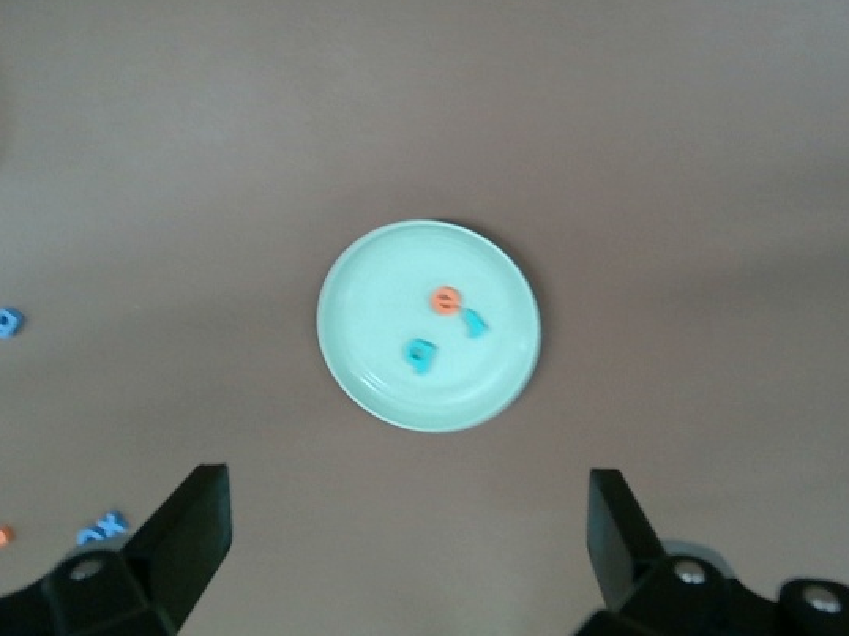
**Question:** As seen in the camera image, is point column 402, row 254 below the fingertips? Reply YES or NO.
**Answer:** NO.

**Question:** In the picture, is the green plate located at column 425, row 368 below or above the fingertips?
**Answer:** Above.

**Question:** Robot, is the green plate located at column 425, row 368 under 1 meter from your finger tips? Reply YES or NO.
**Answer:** YES.

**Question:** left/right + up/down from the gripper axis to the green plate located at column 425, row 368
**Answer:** 1.3 cm left and 8.8 cm down.

